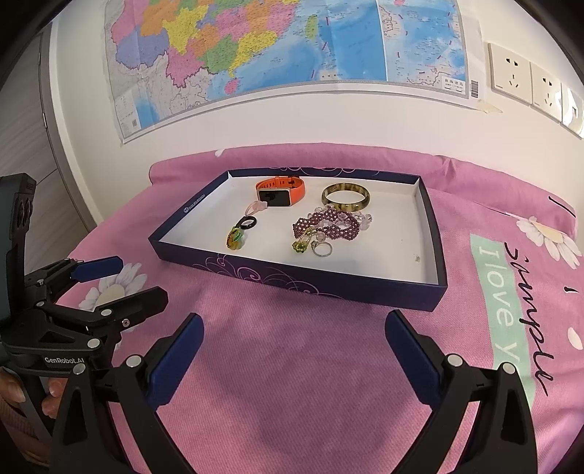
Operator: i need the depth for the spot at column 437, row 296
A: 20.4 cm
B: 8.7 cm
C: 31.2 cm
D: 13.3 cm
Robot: D: 13.3 cm
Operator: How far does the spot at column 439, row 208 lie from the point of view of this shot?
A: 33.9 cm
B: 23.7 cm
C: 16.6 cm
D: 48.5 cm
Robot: B: 23.7 cm
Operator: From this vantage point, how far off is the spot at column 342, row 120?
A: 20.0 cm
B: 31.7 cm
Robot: B: 31.7 cm
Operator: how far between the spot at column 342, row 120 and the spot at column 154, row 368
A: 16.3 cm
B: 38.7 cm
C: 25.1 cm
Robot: B: 38.7 cm
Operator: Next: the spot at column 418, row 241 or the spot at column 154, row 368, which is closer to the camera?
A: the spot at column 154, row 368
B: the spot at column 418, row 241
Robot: A: the spot at column 154, row 368
